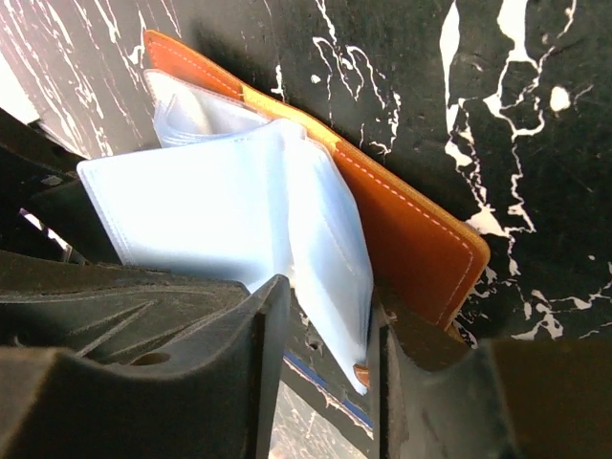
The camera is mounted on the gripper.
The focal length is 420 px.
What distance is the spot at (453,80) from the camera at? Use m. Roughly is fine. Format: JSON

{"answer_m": 0.09}

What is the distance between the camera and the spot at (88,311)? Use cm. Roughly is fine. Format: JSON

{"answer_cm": 15}

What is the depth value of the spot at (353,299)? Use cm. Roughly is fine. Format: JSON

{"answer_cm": 14}

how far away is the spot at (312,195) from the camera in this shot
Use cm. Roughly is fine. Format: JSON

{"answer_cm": 14}

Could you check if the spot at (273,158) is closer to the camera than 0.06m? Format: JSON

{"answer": false}

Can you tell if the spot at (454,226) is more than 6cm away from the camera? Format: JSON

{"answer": true}

